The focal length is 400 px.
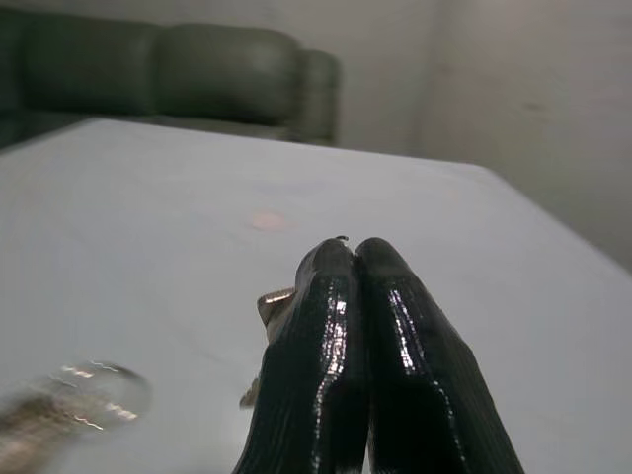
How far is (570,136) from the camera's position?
812 millimetres

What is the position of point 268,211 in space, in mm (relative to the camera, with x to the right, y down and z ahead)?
(-52, -23, 465)

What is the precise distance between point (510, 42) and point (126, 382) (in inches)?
43.21

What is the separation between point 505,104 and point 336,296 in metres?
1.06

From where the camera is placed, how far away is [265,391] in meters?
0.06

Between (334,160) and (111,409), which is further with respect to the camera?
(334,160)

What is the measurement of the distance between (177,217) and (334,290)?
38.6 centimetres

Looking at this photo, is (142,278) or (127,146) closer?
(142,278)

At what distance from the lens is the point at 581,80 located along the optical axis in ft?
2.66

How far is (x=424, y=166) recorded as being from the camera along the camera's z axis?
33.17 inches

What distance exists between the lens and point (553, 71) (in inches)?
32.99

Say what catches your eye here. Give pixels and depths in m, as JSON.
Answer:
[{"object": "small key", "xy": [277, 303], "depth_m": 0.105}]

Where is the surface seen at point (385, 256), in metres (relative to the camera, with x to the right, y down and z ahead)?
(0.016, 0.005, 0.085)

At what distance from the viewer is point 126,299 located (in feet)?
0.96

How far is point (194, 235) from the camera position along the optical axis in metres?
0.39

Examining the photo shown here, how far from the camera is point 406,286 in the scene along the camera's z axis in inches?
2.82

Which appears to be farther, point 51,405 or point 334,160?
point 334,160

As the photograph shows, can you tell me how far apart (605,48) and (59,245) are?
100.6 centimetres
